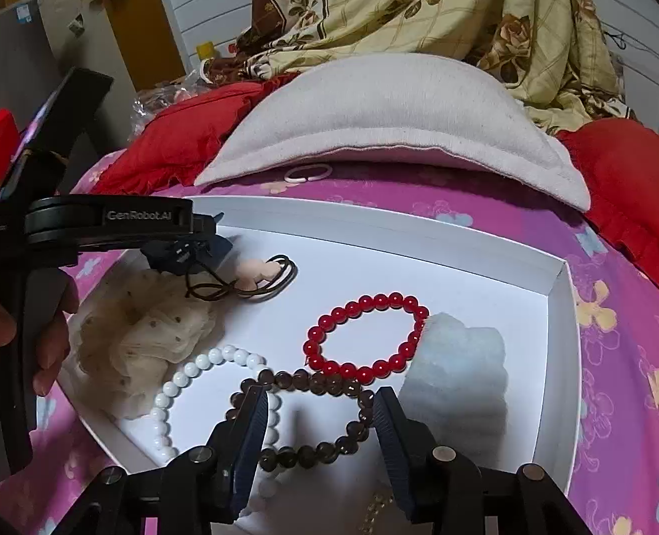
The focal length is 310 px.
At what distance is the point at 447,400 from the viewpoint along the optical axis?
11.1cm

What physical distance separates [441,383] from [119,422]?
19.7 centimetres

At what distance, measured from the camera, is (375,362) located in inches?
6.08

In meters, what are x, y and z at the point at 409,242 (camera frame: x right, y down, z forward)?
(0.056, -0.018, 0.210)

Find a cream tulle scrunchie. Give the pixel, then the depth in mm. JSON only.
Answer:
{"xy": [138, 332], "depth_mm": 156}

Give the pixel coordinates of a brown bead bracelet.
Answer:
[307,377]

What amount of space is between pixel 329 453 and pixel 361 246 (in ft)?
0.491

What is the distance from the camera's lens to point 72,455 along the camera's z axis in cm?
13.1

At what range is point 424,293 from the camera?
19.3cm

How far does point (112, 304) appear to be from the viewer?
18.5cm

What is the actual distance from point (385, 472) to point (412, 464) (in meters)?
0.069

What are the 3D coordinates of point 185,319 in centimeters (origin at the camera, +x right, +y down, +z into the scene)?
(-8.7, 2.9, 16.9)

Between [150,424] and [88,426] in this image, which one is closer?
[88,426]

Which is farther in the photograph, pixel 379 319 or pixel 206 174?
pixel 206 174

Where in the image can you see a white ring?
(307, 172)

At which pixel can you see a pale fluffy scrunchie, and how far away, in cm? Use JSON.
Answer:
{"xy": [462, 362], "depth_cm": 11.8}

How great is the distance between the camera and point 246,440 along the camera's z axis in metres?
0.076

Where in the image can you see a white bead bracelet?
(193,368)

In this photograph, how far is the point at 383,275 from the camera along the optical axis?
209 millimetres

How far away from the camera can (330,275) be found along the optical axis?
216 millimetres

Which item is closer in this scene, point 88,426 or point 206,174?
point 88,426

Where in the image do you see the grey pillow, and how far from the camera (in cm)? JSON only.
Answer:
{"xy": [388, 118], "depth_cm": 26.1}
